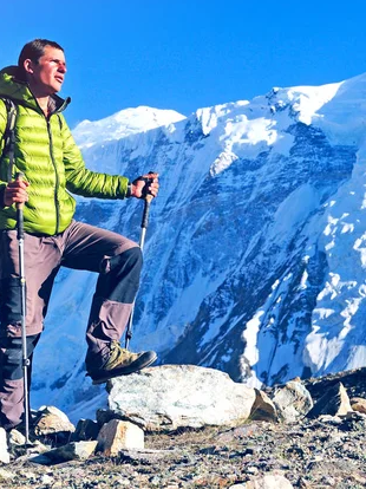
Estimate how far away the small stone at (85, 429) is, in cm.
1014.8
